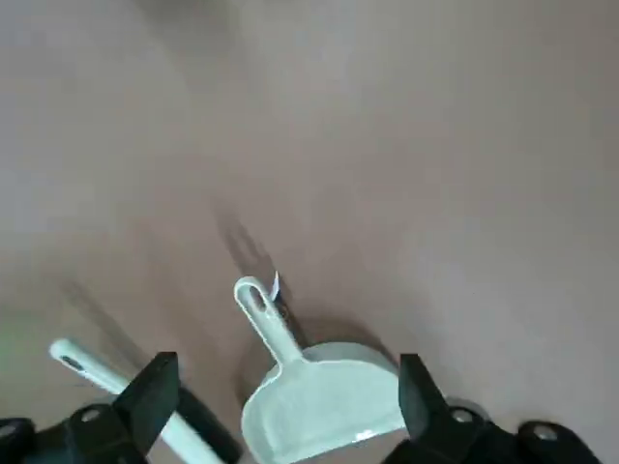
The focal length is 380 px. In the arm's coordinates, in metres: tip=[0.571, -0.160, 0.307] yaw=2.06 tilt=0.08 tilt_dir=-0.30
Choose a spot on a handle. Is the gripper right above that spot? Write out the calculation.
Handle: pixel (252, 297)
Going straight down, the gripper lands at: (322, 232)
Error right in the image ≈ -0.074 m
Error up in the image ≈ -0.059 m
Image right, in the arm's axes = (cos(yaw), sin(yaw)) = (cos(2.06), sin(2.06)) = (-0.470, 0.883)
Image up, in the arm's axes = (-sin(yaw), cos(yaw)) = (-0.883, -0.470)
Move = error right × image right + error up × image up = -0.074 × (-0.470, 0.883) + (-0.059) × (-0.883, -0.470) = (0.087, -0.038) m
Goal = tip + move = (0.571, -0.160) + (0.087, -0.038) = (0.658, -0.198) m
Length of the move = √(0.087² + (-0.038)²) = 0.095 m
Lined up (within 0.02 m)? 0.095 ≥ 0.02, so no
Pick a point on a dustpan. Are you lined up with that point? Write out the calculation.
Dustpan: pixel (327, 398)
Going straight down, the gripper lands at: (322, 232)
Error right in the image ≈ 0.005 m
Error up in the image ≈ -0.226 m
Image right, in the arm's axes = (cos(yaw), sin(yaw)) = (cos(2.06), sin(2.06)) = (-0.470, 0.883)
Image up, in the arm's axes = (-sin(yaw), cos(yaw)) = (-0.883, -0.470)
Move = error right × image right + error up × image up = 0.005 × (-0.470, 0.883) + (-0.226) × (-0.883, -0.470) = (0.197, 0.111) m
Goal = tip + move = (0.571, -0.160) + (0.197, 0.111) = (0.768, -0.049) m
Length of the move = √(0.197² + 0.111²) = 0.226 m
Lined up (within 0.02 m)? 0.226 ≥ 0.02, so no
